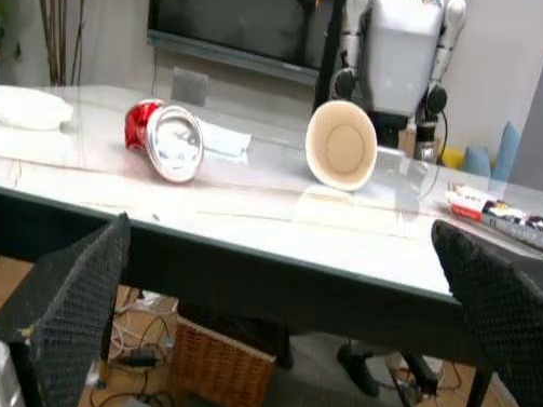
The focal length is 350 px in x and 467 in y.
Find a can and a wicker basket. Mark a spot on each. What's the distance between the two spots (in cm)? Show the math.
Can: pixel (161, 130), depth: about 31.9 cm
Wicker basket: pixel (216, 367), depth: about 103.8 cm
Gap across the image: about 39.5 cm
Depth gap = 103.8 - 31.9 = 71.9 cm
Distance = sqrt(gap across the image^2 + depth gap^2) = sqrt(39.5^2 + 71.9^2) = 82.0 cm
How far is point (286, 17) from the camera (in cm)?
231.4
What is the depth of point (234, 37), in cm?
235.1
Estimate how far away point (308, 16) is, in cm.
231.0
